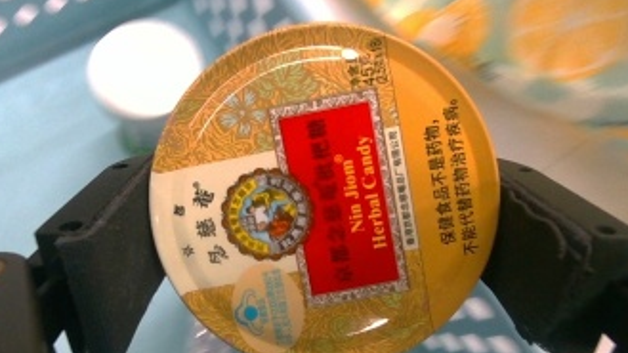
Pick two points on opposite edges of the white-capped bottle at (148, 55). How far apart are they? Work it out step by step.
Actual span: about 4.1 cm
Edge pixels: (113, 114), (169, 23)
Span in the image = sqrt((169 - 113)^2 + (114 - 23)^2) = 107 px
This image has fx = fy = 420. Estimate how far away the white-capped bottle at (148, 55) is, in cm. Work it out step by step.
Distance from the camera = focal length * actual span / span in the image = 420 * 4.1 / 107 = 16.1 cm
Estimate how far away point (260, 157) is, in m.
0.08
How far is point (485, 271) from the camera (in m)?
0.09
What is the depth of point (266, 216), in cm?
7.8
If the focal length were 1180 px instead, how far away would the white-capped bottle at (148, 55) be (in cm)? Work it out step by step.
Distance from the camera = focal length * actual span / span in the image = 1180 * 4.1 / 107 = 45.2 cm
